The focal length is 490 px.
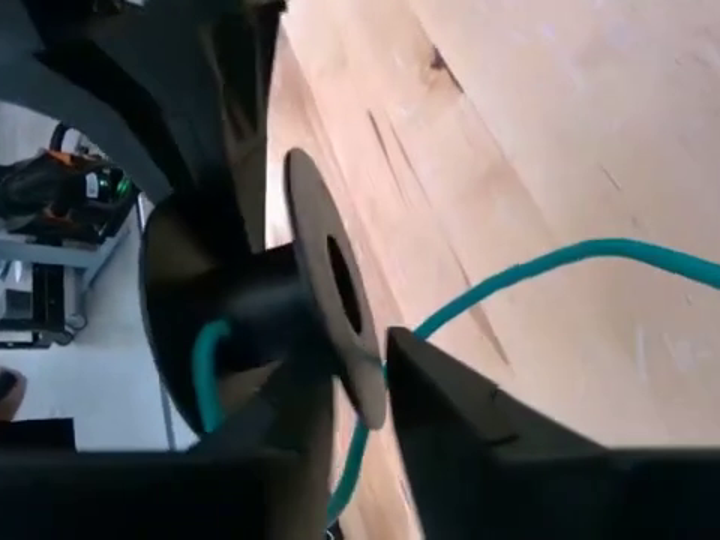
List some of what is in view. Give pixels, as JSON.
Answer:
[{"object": "green cord", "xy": [359, 441]}]

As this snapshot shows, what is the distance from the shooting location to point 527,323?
213 millimetres

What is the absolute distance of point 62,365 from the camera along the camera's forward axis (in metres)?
3.172

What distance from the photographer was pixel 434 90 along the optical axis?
26.0 cm

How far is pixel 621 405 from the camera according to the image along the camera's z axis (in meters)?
0.185

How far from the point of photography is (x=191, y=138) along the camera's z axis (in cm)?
11.5

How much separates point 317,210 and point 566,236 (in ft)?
0.407

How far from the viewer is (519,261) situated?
0.218m

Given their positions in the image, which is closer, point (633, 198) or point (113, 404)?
point (633, 198)

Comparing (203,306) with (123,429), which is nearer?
(203,306)

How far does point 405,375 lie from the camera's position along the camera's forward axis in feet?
0.296

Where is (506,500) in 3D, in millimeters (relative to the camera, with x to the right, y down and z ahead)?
(16, 26, 57)

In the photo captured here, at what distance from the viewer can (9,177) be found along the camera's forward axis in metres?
0.482

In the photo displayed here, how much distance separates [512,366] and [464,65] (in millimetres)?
148

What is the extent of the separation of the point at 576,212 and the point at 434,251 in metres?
0.070

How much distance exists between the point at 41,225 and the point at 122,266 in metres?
2.241

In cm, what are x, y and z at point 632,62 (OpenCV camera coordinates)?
(10.3, -7.9, 19.4)
